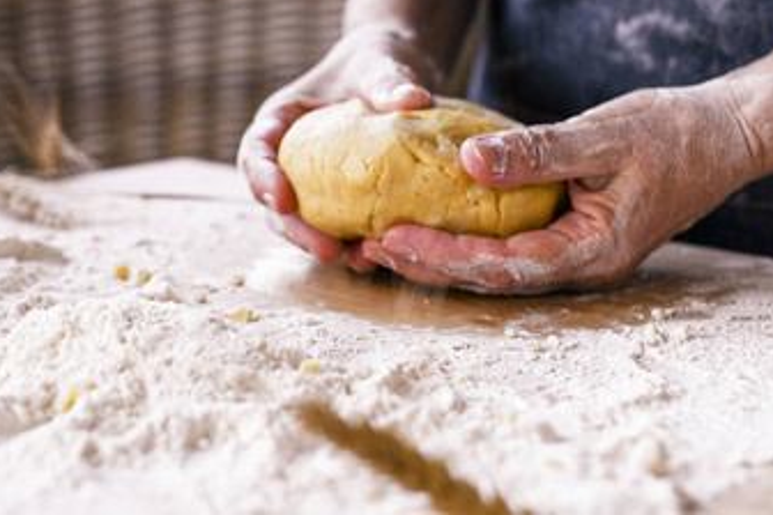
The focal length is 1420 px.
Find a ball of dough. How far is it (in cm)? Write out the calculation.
Position in the image: (403, 173)
Edge pixels: (279, 155), (562, 194)
Apparent span = sqrt((562 - 279)^2 + (194 - 155)^2) = 286 px
Physical span ≈ 13.5 cm
Depth = focal length * physical span / apparent span = 1420 * 13.5 / 286 = 67.0 cm
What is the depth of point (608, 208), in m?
0.667
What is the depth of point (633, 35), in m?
0.801
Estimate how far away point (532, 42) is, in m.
0.865
